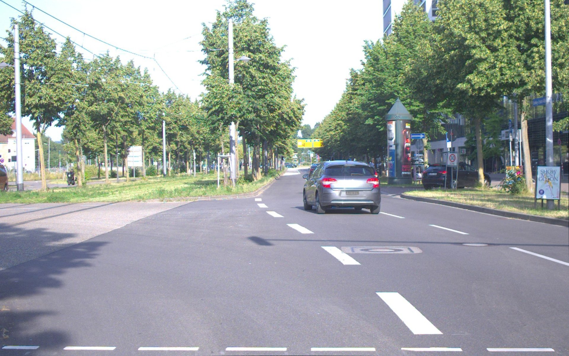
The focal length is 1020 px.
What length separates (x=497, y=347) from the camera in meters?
8.26

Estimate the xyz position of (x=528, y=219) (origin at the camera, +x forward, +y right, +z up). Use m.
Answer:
(25.86, 6.26, -1.15)

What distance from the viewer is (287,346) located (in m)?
8.38

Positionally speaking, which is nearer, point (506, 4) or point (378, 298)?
point (378, 298)

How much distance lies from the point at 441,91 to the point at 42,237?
30933mm

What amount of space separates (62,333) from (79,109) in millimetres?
61550

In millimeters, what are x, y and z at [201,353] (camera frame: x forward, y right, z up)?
(8022, -640, -1407)

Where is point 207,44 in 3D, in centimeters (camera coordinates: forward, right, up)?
(5884, -437, 749)

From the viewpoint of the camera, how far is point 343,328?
9239 millimetres

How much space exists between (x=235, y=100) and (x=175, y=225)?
25.2 m

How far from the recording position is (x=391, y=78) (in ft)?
216

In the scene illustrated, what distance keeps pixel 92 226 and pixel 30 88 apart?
105ft

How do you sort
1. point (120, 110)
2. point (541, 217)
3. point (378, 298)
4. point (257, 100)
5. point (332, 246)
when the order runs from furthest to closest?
point (120, 110), point (257, 100), point (541, 217), point (332, 246), point (378, 298)

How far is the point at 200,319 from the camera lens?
9.73 m

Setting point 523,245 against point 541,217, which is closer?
point 523,245

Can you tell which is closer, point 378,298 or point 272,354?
point 272,354

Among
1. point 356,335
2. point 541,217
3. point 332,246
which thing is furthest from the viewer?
point 541,217

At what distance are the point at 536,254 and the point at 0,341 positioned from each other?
33.6 ft

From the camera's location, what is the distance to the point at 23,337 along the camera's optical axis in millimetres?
8764

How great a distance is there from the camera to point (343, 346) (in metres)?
8.42

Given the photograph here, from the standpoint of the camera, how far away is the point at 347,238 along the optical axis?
19281mm

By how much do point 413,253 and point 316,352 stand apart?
872cm

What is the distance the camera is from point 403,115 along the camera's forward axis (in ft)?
205
